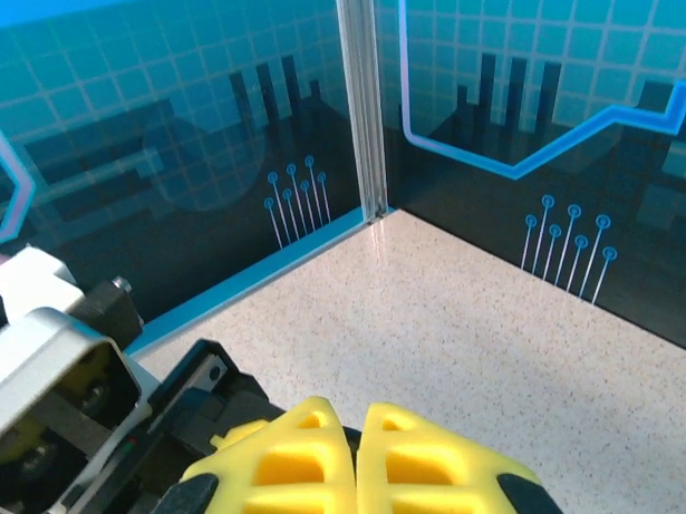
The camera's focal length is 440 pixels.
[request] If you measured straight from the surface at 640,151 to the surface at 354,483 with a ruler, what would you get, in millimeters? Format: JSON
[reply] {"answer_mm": 530}
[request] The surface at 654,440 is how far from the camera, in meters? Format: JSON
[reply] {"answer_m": 0.433}
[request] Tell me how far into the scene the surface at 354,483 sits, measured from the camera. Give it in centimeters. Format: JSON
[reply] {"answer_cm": 6.1}
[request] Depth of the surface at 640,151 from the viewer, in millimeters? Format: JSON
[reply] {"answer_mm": 460}
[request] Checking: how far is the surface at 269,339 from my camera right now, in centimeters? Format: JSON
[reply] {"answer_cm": 61.2}
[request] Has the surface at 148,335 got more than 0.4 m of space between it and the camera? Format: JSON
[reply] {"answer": true}
